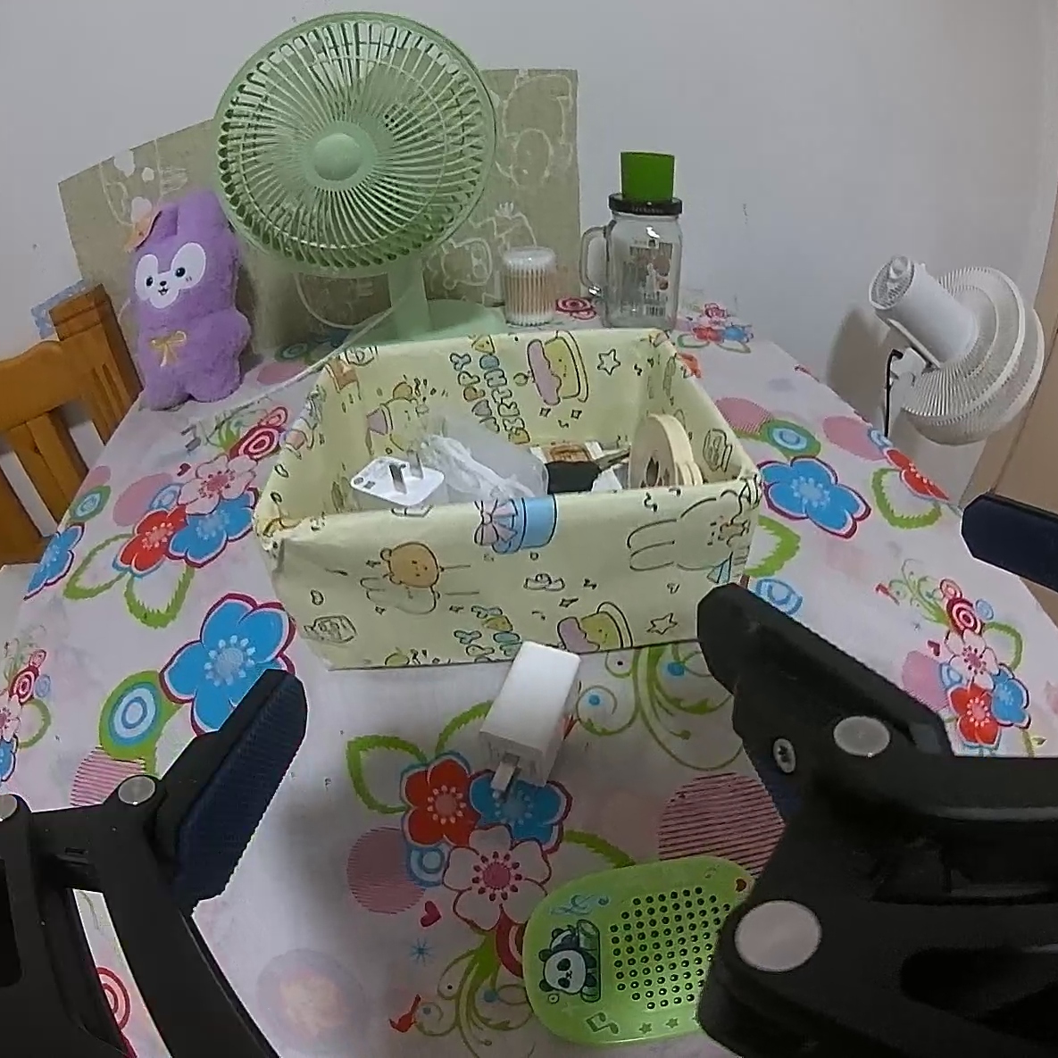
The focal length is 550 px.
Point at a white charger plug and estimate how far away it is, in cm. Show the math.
Position in the image: (521, 733)
Opposite edges: (490, 708), (564, 736)
Size in the image = sqrt((564 - 490)^2 + (736 - 708)^2) = 79 px
True size ≈ 3.0 cm
Distance = focal length * true size / size in the image = 550 * 3.0 / 79 = 20.9 cm
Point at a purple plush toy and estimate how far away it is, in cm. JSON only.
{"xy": [194, 334], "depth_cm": 44.7}
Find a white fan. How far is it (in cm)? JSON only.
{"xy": [968, 302], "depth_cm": 54.6}
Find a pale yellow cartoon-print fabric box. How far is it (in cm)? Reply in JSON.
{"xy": [581, 572], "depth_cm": 20.9}
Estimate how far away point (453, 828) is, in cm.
19.8
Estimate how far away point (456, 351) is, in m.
0.30
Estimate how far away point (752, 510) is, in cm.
19.8
